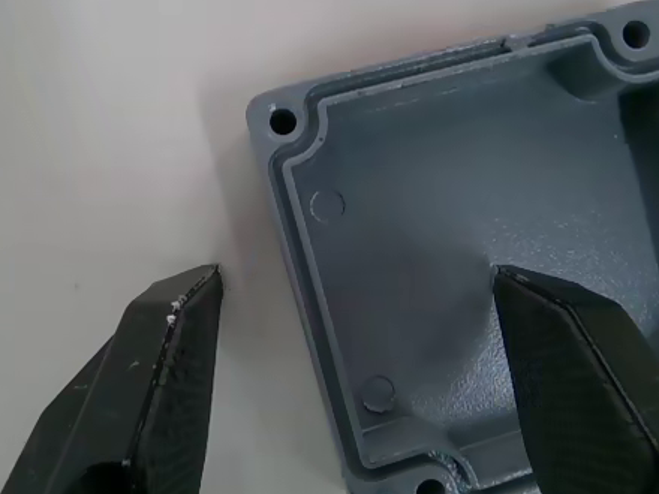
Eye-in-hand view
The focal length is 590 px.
Distance from the spot at (57, 210) to the spot at (355, 26) (cm)?
Answer: 6.2
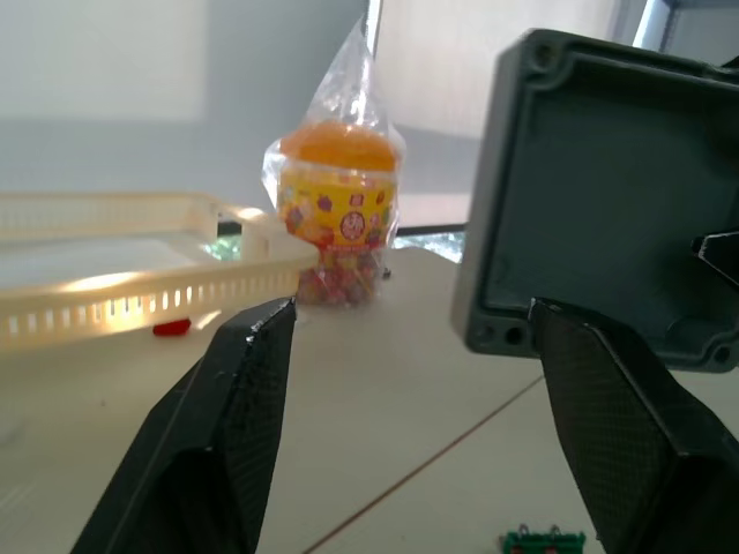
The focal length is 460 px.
Distance from the spot at (216, 397) to the spot at (699, 185) (cm)?
Answer: 11.8
